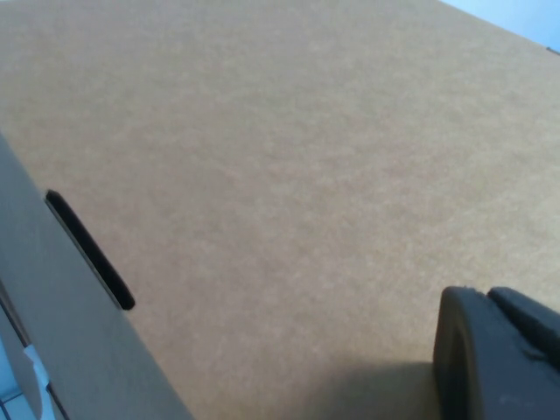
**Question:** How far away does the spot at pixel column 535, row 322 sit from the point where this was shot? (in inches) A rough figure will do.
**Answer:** I'd say 4 inches.

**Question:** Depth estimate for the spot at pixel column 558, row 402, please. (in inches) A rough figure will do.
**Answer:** Somewhere near 3 inches.

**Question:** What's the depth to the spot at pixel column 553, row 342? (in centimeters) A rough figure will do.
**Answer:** Maybe 9 centimeters.

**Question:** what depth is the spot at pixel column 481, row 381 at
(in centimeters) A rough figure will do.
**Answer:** 7 centimeters from the camera.

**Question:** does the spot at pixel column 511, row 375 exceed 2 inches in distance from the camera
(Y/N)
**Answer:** Y.

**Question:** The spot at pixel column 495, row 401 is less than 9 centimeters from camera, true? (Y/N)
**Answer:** Y.

